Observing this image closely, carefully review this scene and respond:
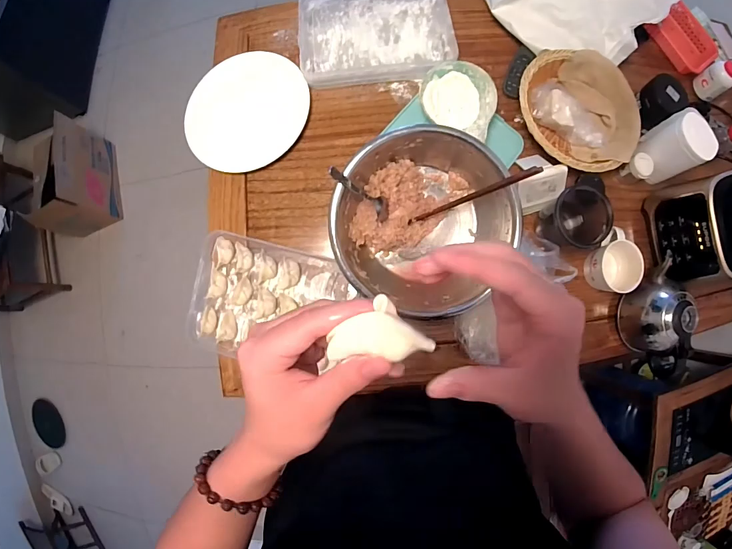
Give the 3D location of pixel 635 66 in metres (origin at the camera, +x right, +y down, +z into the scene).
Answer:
(0.591, -0.439, 0.663)

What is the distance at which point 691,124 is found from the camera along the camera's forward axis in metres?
0.472

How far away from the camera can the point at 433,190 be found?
0.671 metres

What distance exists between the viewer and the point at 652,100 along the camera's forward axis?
56.1cm

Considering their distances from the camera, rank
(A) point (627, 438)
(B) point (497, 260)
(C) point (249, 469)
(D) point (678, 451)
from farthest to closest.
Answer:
(A) point (627, 438) → (D) point (678, 451) → (C) point (249, 469) → (B) point (497, 260)

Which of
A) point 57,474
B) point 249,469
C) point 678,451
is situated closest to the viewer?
point 249,469

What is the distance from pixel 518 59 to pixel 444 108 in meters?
0.187

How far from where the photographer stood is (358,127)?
2.274 ft

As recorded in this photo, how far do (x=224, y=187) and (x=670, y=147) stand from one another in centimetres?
80.5

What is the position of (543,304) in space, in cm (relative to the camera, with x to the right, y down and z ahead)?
(9.7, 1.7, 20.8)

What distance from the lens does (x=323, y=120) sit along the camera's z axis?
691mm

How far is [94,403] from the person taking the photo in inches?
63.19

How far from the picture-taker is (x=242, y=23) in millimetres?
717

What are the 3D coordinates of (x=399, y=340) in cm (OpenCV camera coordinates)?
(1.8, 3.5, 21.1)

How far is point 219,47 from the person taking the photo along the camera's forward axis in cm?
71.7

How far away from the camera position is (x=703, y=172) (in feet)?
1.885

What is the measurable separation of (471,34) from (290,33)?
1.181 ft

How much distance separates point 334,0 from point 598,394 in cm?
135.4

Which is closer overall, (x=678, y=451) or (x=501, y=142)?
(x=501, y=142)

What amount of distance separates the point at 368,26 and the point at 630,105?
51.6cm

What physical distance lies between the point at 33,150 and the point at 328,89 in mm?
1397

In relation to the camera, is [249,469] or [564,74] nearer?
[249,469]

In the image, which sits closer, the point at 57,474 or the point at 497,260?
the point at 497,260
